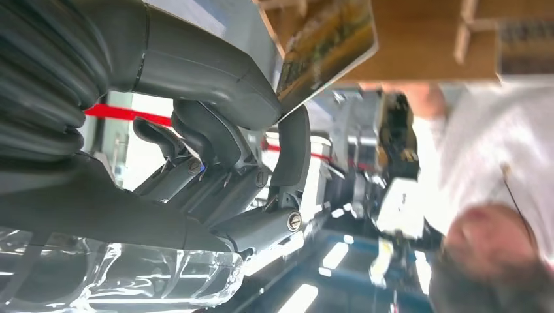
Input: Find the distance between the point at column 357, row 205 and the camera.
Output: Approx. 213.4 cm
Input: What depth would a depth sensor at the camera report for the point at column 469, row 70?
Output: Approx. 15.4 cm
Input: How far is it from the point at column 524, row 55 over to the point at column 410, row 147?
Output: Approx. 208.2 cm
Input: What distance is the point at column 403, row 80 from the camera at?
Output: Approx. 16.8 cm
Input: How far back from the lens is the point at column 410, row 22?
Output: Approx. 17.2 cm
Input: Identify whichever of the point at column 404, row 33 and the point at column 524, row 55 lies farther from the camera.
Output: The point at column 404, row 33
